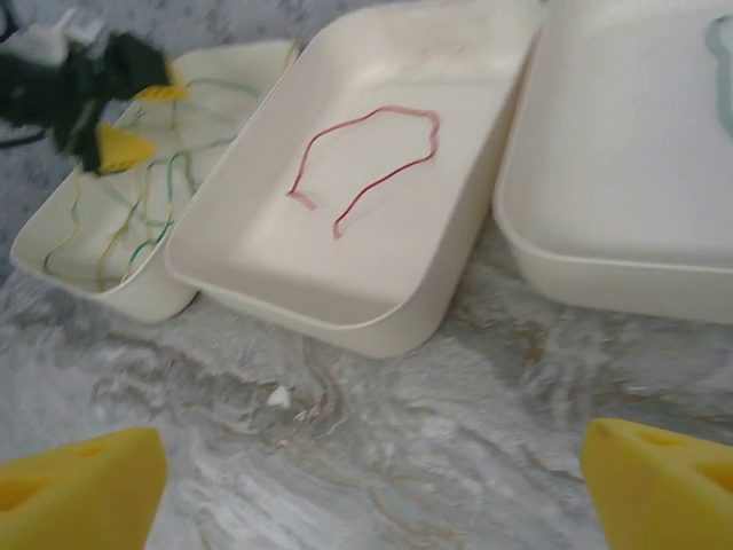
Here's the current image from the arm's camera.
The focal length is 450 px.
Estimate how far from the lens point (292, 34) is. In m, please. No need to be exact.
0.57 m
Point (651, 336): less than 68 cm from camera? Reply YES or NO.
YES
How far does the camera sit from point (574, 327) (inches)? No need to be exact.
12 in
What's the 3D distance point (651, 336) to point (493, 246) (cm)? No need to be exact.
13 cm
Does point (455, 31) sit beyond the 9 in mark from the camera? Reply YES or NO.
YES
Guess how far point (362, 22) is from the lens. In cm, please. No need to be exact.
52 cm
